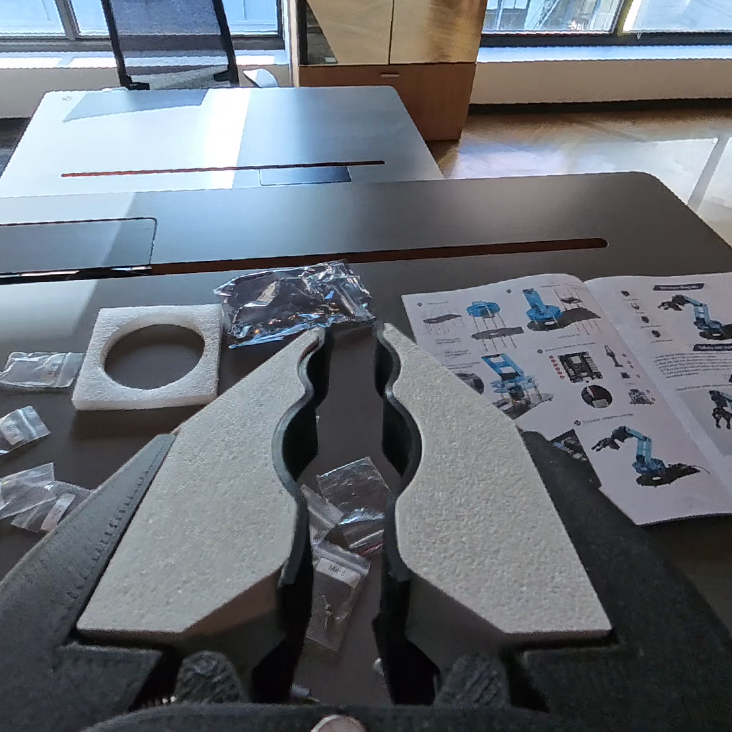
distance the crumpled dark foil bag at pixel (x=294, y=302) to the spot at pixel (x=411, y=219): 9.1 in.
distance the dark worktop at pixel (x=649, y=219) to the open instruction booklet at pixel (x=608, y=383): 13.2 in.
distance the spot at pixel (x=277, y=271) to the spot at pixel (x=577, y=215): 16.1 in.
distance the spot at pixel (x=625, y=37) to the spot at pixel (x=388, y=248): 155.9 in.
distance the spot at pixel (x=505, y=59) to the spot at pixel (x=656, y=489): 138.1 in.
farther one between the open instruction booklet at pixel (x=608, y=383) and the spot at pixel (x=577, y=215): The spot at pixel (x=577, y=215).
